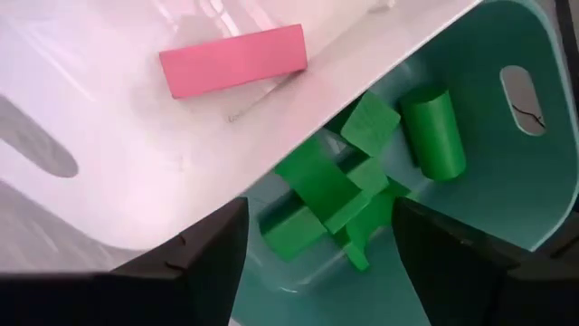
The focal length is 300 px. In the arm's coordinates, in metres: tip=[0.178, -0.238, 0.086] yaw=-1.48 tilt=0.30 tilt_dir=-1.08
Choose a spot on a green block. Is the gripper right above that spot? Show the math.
Green block: at (366, 121)
Where the gripper would land: (272, 165)
Offset right in the picture ≈ 0.055 m
Offset up in the picture ≈ 0.027 m
Picture right, in the arm's axes = (cos(yaw), sin(yaw)) = (cos(-1.48), sin(-1.48)) = (0.091, -0.996)
Picture up, in the arm's axes = (-sin(yaw), cos(yaw)) = (0.996, 0.091)
Move = offset right · picture right + offset up · picture up = 0.055 · (0.091, -0.996) + 0.027 · (0.996, 0.091) = (0.032, -0.052) m
Target = tip + move = (0.178, -0.238) + (0.032, -0.052) = (0.210, -0.290) m
Length of the move = √(0.032² + (-0.052)²) = 0.061 m
Lined up (within 0.02 m)? 0.061 ≥ 0.02, so no
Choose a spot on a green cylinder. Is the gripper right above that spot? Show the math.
Green cylinder: at (427, 104)
Where the gripper would land: (272, 165)
Offset right in the picture ≈ 0.102 m
Offset up in the picture ≈ 0.037 m
Picture right, in the arm's axes = (cos(yaw), sin(yaw)) = (cos(-1.48), sin(-1.48)) = (0.091, -0.996)
Picture up, in the arm's axes = (-sin(yaw), cos(yaw)) = (0.996, 0.091)
Move = offset right · picture right + offset up · picture up = 0.102 · (0.091, -0.996) + 0.037 · (0.996, 0.091) = (0.046, -0.098) m
Target = tip + move = (0.178, -0.238) + (0.046, -0.098) = (0.224, -0.336) m
Length of the move = √(0.046² + (-0.098)²) = 0.108 m
Lined up (within 0.02 m)? 0.108 ≥ 0.02, so no
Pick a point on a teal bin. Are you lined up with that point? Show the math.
Teal bin: at (509, 197)
Where the gripper would land: (272, 165)
Offset right in the picture ≈ 0.151 m
Offset up in the picture ≈ -0.022 m
Picture right, in the arm's axes = (cos(yaw), sin(yaw)) = (cos(-1.48), sin(-1.48)) = (0.091, -0.996)
Picture up, in the arm's axes = (-sin(yaw), cos(yaw)) = (0.996, 0.091)
Move = offset right · picture right + offset up · picture up = 0.151 · (0.091, -0.996) + (-0.022) · (0.996, 0.091) = (-0.008, -0.152) m
Target = tip + move = (0.178, -0.238) + (-0.008, -0.152) = (0.170, -0.390) m
Length of the move = √((-0.008)² + (-0.152)²) = 0.152 m
Lined up (within 0.02 m)? 0.152 ≥ 0.02, so no
